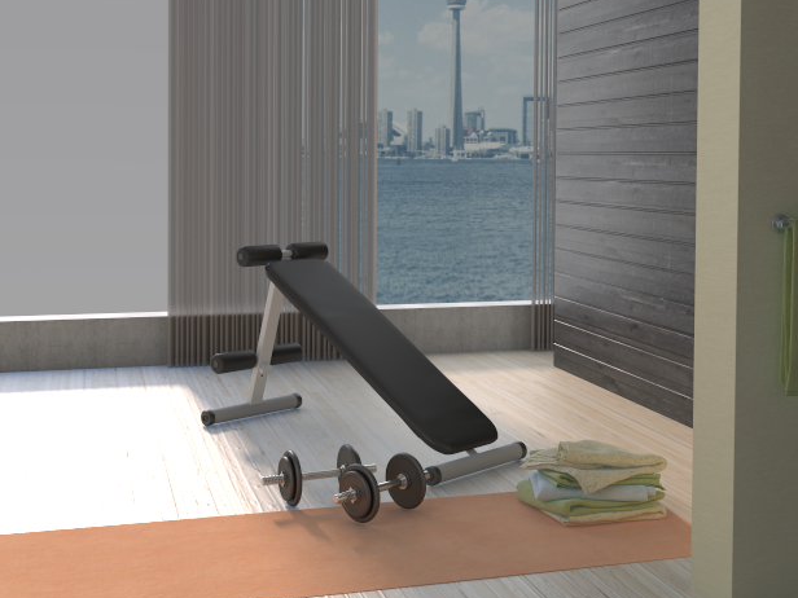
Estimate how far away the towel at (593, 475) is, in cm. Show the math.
Edges: (524, 457), (660, 473)
Physical size ≈ 43.8 cm
Size in the image = √((660 - 524)² + (473 - 457)²) = 137 px
Focal length ≈ 1150 px
Depth = focal length × physical size / size in the image = 1150 × 43.8 / 137 = 367.7 cm
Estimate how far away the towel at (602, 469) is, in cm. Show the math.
Edges: (535, 450), (655, 477)
Physical size ≈ 39.4 cm
Size in the image = √((655 - 535)² + (477 - 450)²) = 123 px
Depth = focal length × physical size / size in the image = 1150 × 39.4 / 123 = 368.4 cm
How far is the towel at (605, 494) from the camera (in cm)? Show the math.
Edges: (529, 481), (653, 497)
Physical size ≈ 39.8 cm
Size in the image = √((653 - 529)² + (497 - 481)²) = 125 px
Depth = focal length × physical size / size in the image = 1150 × 39.8 / 125 = 366.2 cm
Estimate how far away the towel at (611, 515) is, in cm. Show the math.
Edges: (552, 518), (666, 511)
Physical size ≈ 36.3 cm
Size in the image = √((666 - 552)² + (518 - 511)²) = 114 px
Depth = focal length × physical size / size in the image = 1150 × 36.3 / 114 = 366.2 cm
